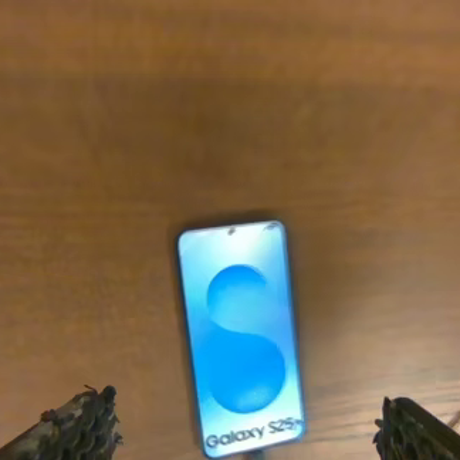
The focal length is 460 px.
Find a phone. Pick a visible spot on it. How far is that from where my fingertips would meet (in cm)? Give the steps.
Where the fingertips would meet: at (250, 419), depth ~ 9.5 cm
Phone: at (233, 256), depth ~ 30.9 cm
Ahead = object depth - fingertip depth = 30.9 - 9.5 = 21.4 cm
Right of the fingertips ~ -1.3 cm
Down from the fingertips ~ -3.4 cm
Straight-line distance = sqrt(ahead**2 + right**2 + down**2) = sqrt(21.4**2 + (-1.3)**2 + (-3.4)**2) = 21.7 cm
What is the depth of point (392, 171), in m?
0.350
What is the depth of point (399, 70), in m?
0.348
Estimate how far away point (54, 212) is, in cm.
28.5
